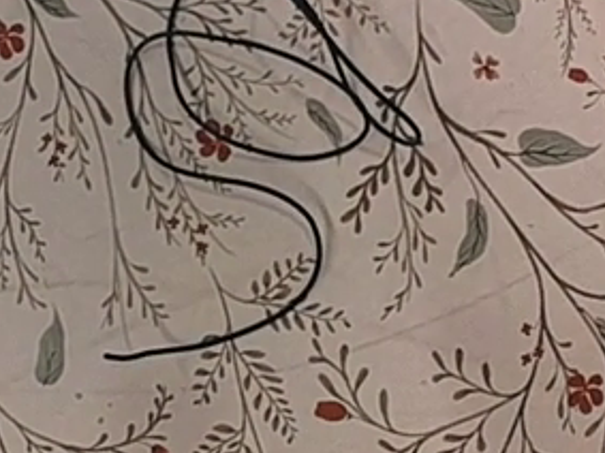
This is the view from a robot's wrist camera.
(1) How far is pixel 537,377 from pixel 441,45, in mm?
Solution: 125 millimeters
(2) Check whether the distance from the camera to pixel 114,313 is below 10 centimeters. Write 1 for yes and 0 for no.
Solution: 0
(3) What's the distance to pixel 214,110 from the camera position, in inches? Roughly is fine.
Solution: 10 inches
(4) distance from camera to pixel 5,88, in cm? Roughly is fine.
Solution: 25 centimeters
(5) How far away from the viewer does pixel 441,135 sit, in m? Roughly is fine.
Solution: 0.26 meters
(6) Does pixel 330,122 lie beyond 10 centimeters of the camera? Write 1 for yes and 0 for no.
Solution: 1
